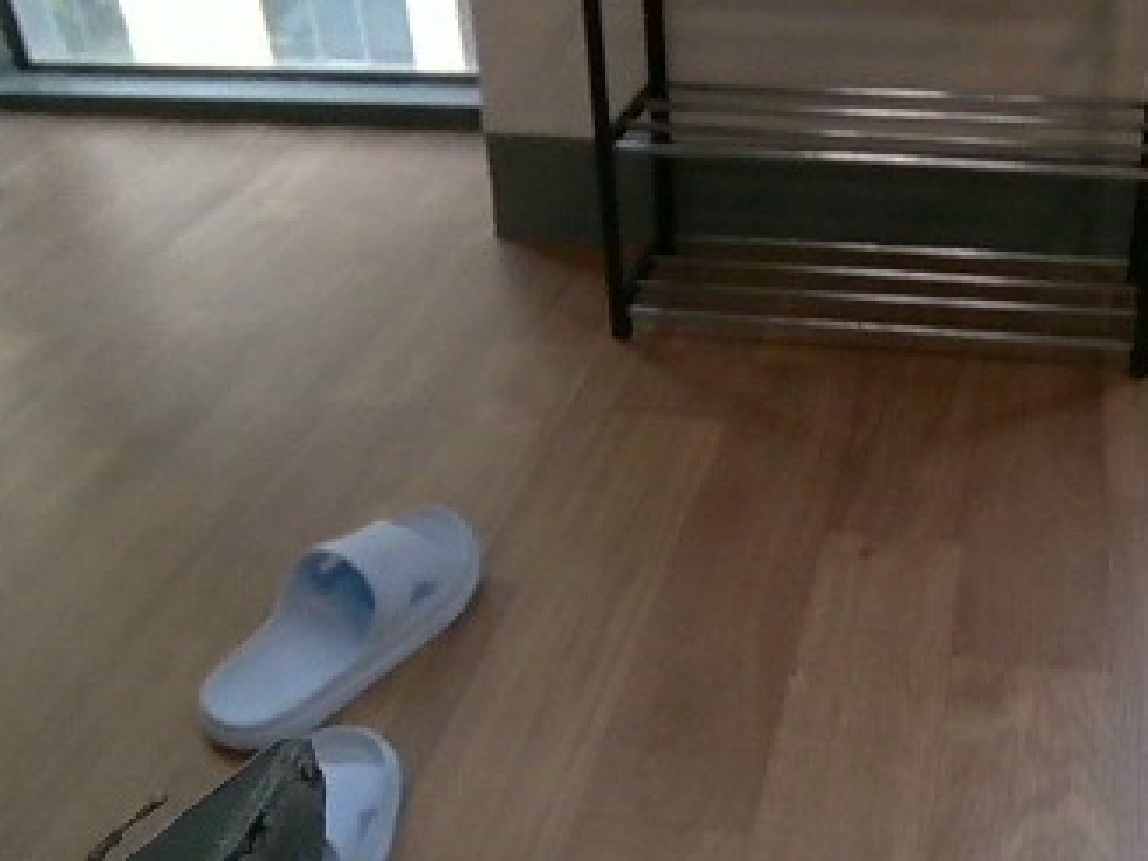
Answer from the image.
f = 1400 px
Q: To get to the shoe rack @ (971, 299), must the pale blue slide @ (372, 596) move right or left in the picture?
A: right
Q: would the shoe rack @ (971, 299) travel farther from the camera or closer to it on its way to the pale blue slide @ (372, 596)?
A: closer
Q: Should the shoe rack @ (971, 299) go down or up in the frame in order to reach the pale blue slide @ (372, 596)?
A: down
